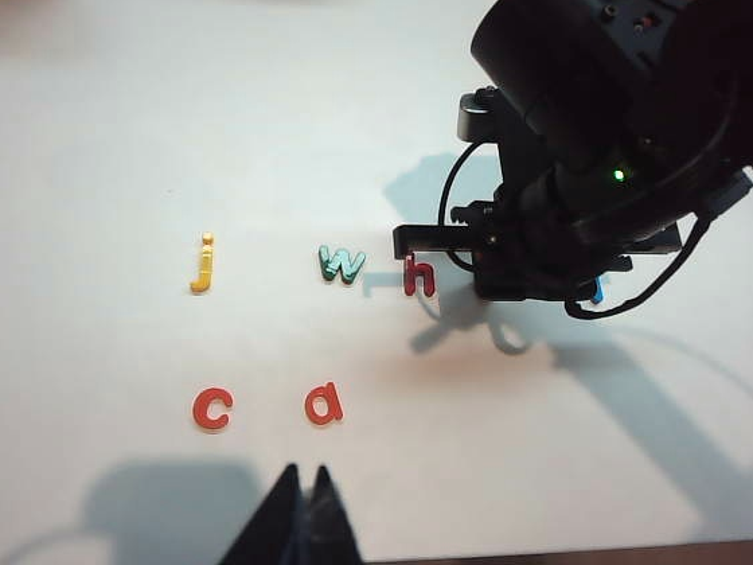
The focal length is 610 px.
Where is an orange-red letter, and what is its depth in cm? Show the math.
Position in the image: (328, 393)
Opposite edges: (316, 388), (327, 422)
Span in pixels = √((327 − 316)² + (422 − 388)²) = 36 px
True span ≈ 2.2 cm
Distance = focal length × true span / span in pixels = 610 × 2.2 / 36 = 37.3 cm
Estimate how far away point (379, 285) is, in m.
0.422
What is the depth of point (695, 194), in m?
0.215
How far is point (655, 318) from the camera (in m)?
0.439
